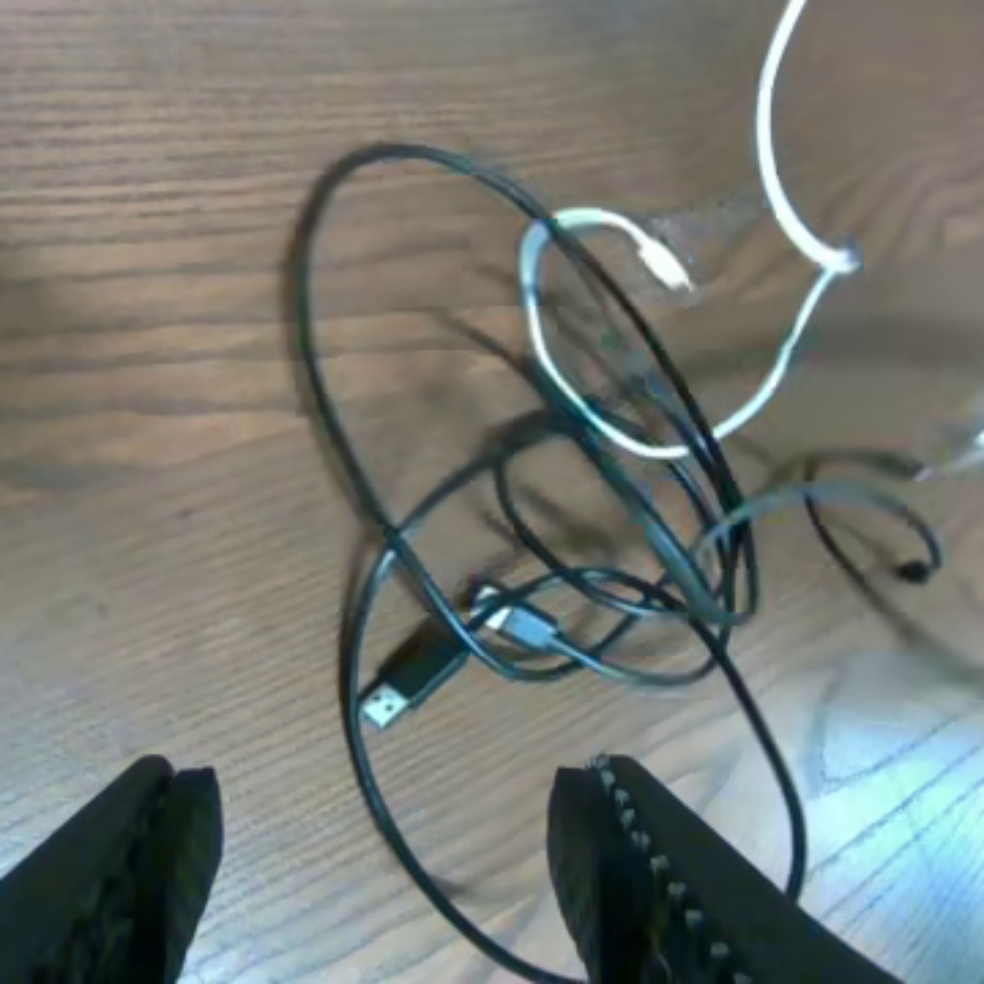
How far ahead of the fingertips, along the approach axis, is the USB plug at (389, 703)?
~16.3cm.
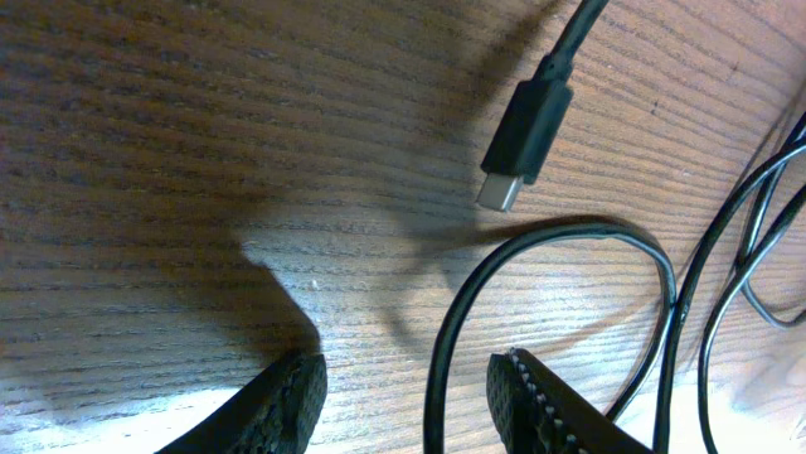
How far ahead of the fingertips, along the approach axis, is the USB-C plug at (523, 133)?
~1.0cm.
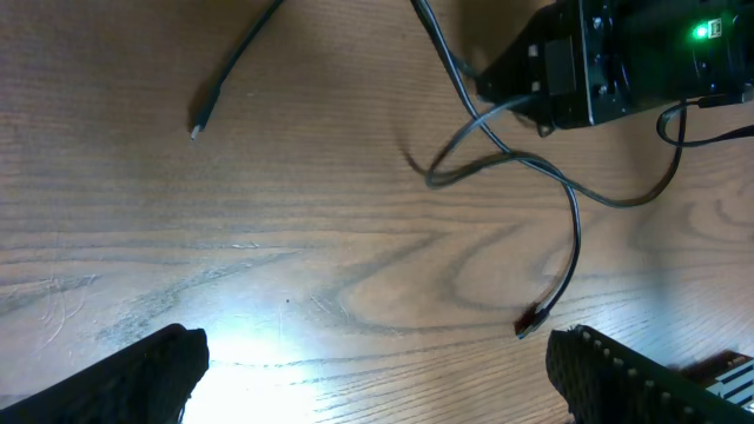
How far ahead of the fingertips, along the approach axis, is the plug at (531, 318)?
~19.5cm.
